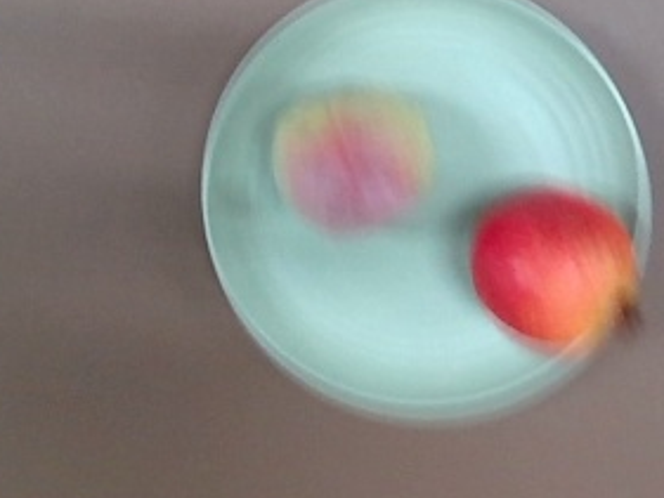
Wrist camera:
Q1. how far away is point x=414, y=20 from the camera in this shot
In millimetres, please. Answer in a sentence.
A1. The estimated depth of point x=414, y=20 from the camera is 457 millimetres.

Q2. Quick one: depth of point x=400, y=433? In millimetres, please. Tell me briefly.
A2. The camera sees point x=400, y=433 at a depth of 521 millimetres.

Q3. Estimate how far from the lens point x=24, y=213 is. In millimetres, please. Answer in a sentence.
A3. As far as I can tell, point x=24, y=213 is 531 millimetres from the camera.

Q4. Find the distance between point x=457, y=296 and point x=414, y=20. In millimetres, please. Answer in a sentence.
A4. Measured point to point, point x=457, y=296 and point x=414, y=20 are 147 millimetres apart.

